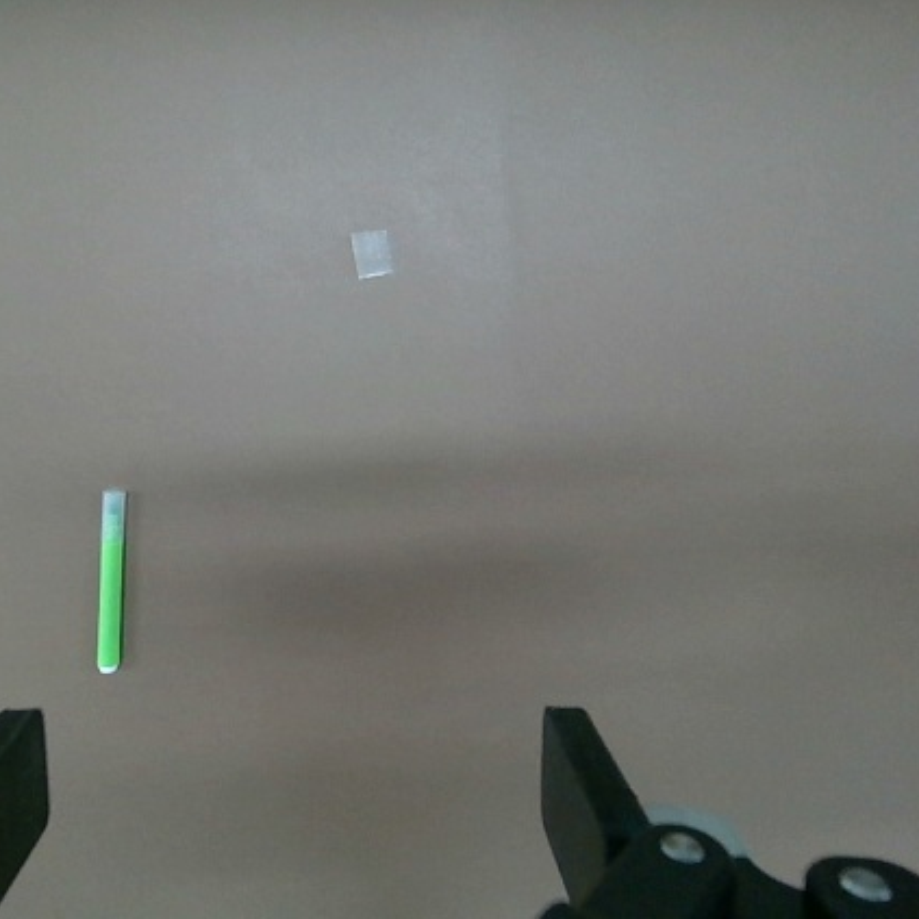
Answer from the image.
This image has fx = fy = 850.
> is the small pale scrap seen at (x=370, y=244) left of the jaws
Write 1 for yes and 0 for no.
0
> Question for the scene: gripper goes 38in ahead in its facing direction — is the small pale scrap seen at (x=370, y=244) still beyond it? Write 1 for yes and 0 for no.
0
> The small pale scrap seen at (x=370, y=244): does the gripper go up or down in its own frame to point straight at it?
up
